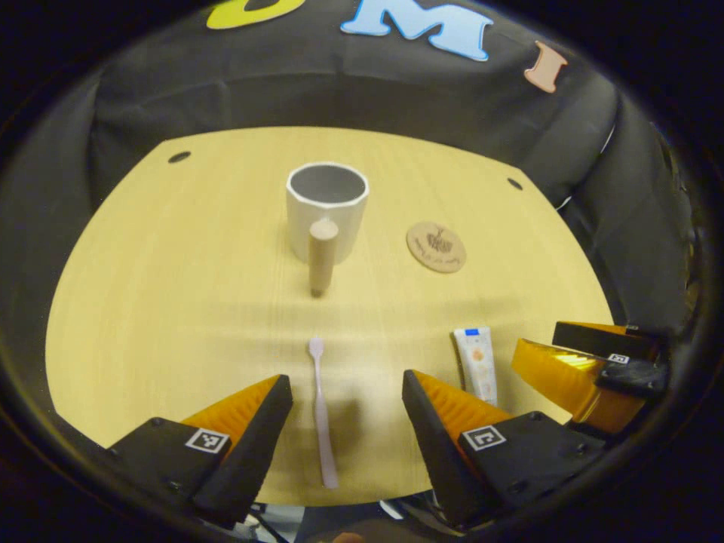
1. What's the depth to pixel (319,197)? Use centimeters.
approx. 28 cm
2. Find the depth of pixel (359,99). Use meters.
approx. 0.50 m
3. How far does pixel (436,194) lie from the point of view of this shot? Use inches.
approx. 17 in
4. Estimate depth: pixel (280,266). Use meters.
approx. 0.28 m
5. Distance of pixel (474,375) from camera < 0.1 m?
no
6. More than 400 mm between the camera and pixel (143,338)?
no
